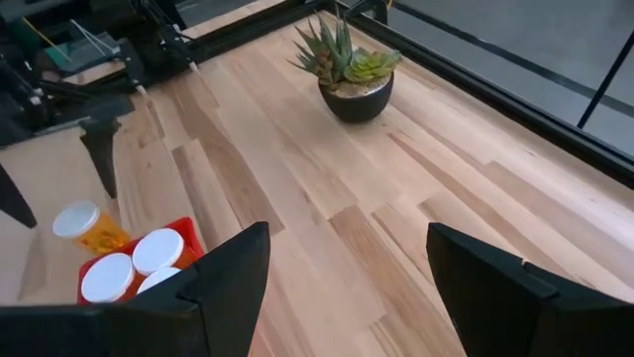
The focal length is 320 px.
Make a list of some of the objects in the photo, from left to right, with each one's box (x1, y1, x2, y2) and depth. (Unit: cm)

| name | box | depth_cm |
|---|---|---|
| red plastic tray | [77, 217, 204, 304] | 32.3 |
| potted succulent plant | [291, 16, 401, 123] | 41.3 |

